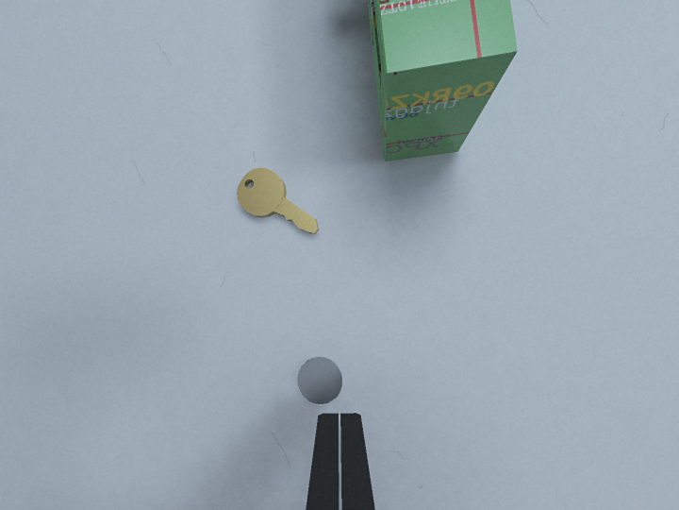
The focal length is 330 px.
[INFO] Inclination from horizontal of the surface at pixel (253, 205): 0 degrees
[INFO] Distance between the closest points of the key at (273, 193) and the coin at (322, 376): 4.9cm
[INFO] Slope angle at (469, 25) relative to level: 0 degrees
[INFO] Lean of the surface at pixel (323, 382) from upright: 90 degrees
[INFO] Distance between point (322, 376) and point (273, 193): 7.7cm
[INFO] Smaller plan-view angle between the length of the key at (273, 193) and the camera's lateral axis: 26 degrees
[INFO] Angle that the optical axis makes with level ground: 81 degrees
